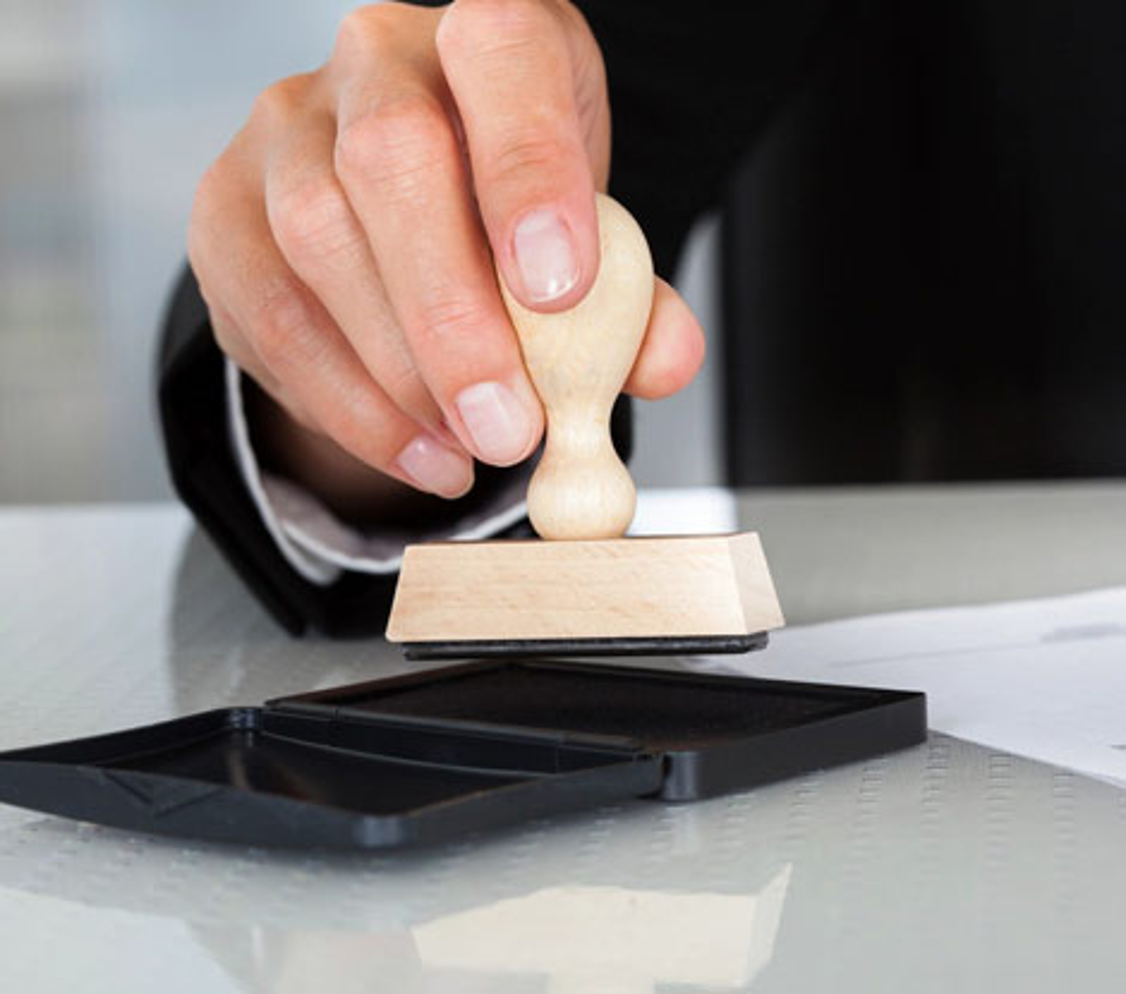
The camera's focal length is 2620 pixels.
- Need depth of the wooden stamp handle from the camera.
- 18.7 in
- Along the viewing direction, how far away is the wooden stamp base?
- 17.5 in
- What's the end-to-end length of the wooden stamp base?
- 2.5 in
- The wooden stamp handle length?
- 2.4 in
